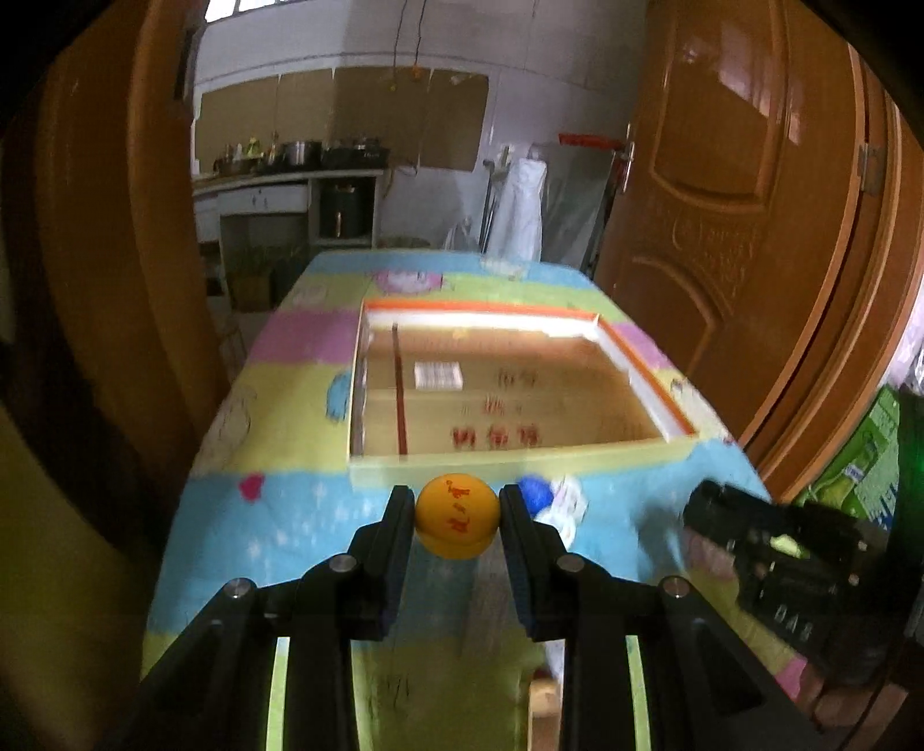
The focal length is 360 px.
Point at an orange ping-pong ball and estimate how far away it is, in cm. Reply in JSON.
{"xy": [458, 516], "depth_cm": 11.2}
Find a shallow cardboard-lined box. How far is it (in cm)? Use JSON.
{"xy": [520, 457], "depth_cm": 23.2}
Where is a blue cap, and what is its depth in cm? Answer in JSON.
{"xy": [535, 494], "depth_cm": 23.2}
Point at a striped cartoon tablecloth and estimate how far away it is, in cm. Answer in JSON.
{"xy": [278, 520], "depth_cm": 20.0}
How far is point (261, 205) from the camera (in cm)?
130.2
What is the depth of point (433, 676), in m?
0.145
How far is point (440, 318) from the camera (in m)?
0.402
